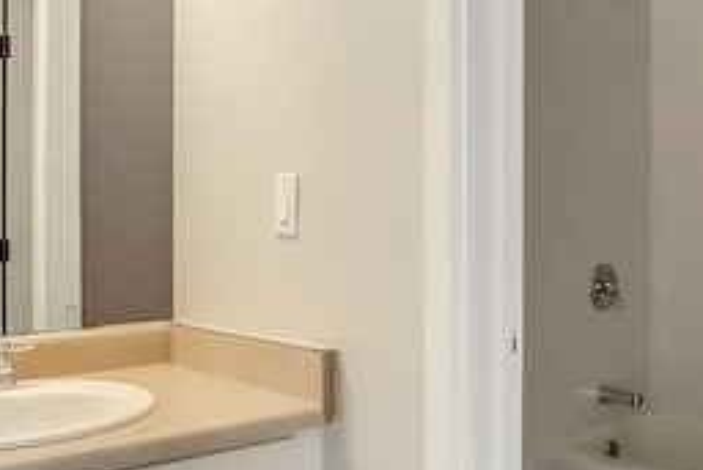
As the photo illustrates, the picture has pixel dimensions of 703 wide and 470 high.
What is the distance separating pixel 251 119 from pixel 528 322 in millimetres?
1340

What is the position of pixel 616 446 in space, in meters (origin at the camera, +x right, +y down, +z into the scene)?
(0.93, 0.74, 2.82)

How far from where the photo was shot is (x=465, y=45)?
4.10 feet

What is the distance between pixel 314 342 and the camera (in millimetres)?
1526

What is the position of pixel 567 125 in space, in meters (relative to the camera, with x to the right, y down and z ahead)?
(0.74, -0.37, 2.76)

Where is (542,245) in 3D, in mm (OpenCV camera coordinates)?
(628, 35, 2658)

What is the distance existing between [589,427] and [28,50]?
6.92ft

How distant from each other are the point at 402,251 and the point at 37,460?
24.6 inches

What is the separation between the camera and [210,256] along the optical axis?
182cm

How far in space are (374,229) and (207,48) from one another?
68cm

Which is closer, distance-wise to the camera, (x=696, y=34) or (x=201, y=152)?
(x=201, y=152)

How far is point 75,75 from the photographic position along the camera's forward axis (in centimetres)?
182

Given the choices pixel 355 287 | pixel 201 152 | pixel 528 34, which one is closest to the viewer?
pixel 355 287

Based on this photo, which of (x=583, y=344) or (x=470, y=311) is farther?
(x=583, y=344)

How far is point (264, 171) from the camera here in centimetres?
165

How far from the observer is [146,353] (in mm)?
1857

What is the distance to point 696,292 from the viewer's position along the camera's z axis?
299 centimetres

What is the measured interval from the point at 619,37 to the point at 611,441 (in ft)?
4.75

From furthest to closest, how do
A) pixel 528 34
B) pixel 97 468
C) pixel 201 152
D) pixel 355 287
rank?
pixel 528 34 → pixel 201 152 → pixel 355 287 → pixel 97 468

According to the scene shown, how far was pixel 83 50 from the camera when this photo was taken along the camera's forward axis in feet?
6.02

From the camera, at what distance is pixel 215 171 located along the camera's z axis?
1.80 m

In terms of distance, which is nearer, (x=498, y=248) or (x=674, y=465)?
(x=498, y=248)

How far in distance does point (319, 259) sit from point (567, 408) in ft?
5.09
